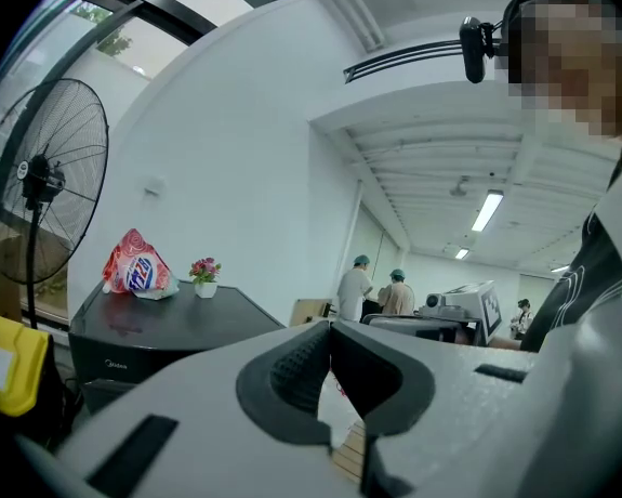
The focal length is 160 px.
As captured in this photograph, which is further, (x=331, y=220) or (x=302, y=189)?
(x=331, y=220)

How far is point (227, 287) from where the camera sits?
32.15 inches

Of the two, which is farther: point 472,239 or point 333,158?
point 472,239

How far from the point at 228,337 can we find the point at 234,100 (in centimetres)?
136.2

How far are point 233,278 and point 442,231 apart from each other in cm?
409.7

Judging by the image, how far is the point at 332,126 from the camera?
51.98 inches

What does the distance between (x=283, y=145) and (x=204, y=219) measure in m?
0.85

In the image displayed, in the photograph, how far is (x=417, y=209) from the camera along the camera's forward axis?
2739 millimetres

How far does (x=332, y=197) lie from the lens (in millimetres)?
1795

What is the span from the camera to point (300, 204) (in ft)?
4.77

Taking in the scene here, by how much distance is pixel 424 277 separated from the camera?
3.67 meters

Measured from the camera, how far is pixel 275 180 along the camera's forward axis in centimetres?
122.3

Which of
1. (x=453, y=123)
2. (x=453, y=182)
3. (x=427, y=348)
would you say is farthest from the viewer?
(x=453, y=182)

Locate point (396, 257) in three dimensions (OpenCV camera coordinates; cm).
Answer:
(238.0, 24.3, 419.7)

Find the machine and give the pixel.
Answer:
(160,332)

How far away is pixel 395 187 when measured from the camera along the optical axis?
7.728ft

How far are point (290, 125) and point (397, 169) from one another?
156.0cm

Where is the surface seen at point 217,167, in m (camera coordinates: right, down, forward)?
(-0.595, -0.506, 0.899)
